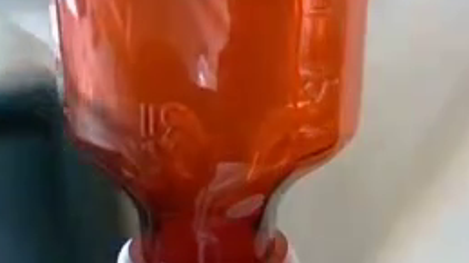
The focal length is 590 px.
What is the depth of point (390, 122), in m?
0.192
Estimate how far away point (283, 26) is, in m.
0.074
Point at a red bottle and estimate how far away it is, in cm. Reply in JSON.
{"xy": [205, 26], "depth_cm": 7.3}
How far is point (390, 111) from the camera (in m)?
0.191
